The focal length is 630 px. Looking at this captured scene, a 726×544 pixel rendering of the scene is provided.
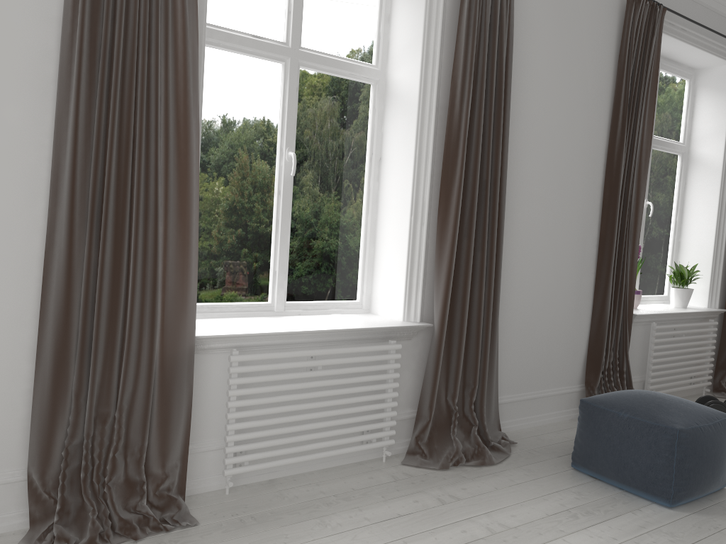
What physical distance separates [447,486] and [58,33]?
240 centimetres

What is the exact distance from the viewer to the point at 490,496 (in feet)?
9.11

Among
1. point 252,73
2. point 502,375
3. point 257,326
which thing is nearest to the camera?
point 257,326

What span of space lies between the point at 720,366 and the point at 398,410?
3.23m

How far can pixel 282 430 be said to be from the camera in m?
2.71

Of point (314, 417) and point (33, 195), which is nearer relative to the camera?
point (33, 195)

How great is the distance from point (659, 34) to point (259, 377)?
3.41 metres

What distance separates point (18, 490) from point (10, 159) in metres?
1.16

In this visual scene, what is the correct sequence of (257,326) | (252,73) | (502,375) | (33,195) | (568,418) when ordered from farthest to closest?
1. (568,418)
2. (502,375)
3. (252,73)
4. (257,326)
5. (33,195)

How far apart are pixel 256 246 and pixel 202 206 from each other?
33 cm

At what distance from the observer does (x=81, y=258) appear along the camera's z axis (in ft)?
7.14

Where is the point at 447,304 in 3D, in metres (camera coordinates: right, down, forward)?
(0.42, 0.16, 3.12)

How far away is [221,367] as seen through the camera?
263 cm

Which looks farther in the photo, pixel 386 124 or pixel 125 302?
pixel 386 124

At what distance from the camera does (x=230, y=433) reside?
259 cm

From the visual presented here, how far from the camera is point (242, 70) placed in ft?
9.62

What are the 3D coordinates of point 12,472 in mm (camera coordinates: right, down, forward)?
(-1231, 706, 2208)

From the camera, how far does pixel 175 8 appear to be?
2.28 m

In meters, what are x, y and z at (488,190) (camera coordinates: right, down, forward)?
(0.64, -0.41, 3.21)

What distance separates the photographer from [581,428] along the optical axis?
310 centimetres

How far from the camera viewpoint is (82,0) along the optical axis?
6.84 ft

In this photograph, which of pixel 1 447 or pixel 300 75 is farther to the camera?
pixel 300 75

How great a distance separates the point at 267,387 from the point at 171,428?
44cm
